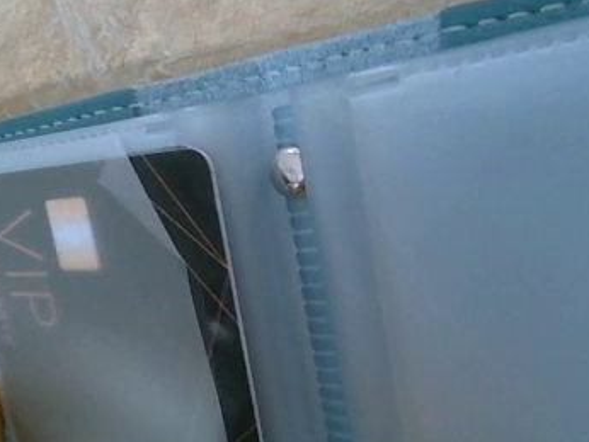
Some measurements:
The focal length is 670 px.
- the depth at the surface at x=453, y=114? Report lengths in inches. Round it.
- 3 inches.
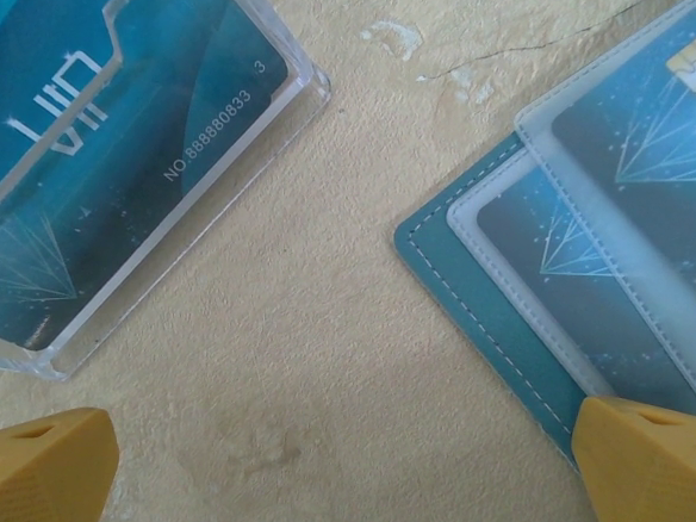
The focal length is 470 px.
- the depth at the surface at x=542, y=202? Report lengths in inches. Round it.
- 4 inches.
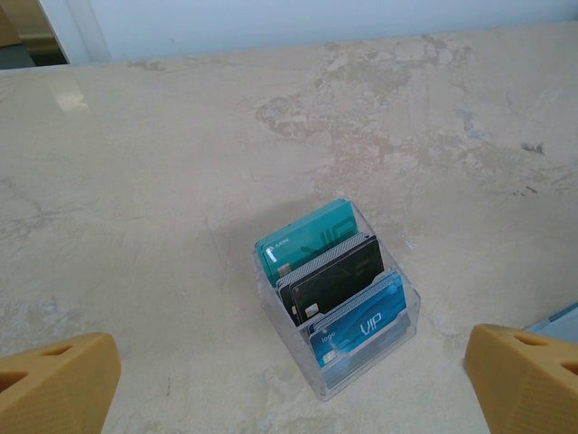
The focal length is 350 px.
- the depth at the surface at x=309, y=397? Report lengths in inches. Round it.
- 11 inches.
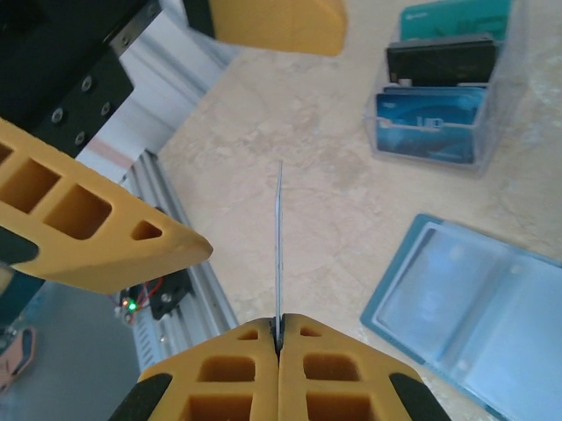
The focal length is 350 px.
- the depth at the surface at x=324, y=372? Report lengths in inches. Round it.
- 3 inches.
